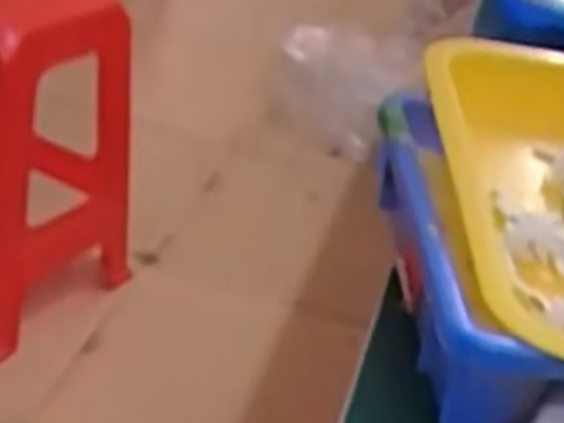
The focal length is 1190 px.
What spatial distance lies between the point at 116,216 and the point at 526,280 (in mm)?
1302

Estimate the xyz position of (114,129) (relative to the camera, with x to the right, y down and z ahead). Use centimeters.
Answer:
(-25.5, -12.5, 183.5)

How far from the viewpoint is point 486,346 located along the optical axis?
46.7cm

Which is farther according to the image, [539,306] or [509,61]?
[509,61]

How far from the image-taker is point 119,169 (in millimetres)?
1811

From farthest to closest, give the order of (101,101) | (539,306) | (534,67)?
(101,101)
(534,67)
(539,306)

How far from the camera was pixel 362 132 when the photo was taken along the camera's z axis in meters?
2.393

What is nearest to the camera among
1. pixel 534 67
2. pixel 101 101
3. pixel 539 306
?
pixel 539 306

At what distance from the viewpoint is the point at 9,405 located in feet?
5.166

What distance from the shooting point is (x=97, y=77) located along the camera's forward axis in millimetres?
1718

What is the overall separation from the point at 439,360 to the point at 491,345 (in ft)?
0.087

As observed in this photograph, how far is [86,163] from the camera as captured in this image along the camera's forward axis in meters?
1.820

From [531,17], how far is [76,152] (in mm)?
1015

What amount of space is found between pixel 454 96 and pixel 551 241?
0.500 feet

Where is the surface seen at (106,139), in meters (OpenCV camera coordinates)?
(-0.267, -0.110, 1.829)

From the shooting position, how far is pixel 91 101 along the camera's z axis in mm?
1766

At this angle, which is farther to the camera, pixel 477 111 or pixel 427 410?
pixel 477 111

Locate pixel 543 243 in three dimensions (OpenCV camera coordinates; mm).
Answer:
(122, 15, 553)

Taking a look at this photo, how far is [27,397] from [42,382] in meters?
0.034

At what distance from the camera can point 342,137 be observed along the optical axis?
8.115 ft

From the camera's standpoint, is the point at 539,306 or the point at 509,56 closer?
the point at 539,306

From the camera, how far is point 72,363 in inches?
64.24

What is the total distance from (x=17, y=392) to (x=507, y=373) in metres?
1.224
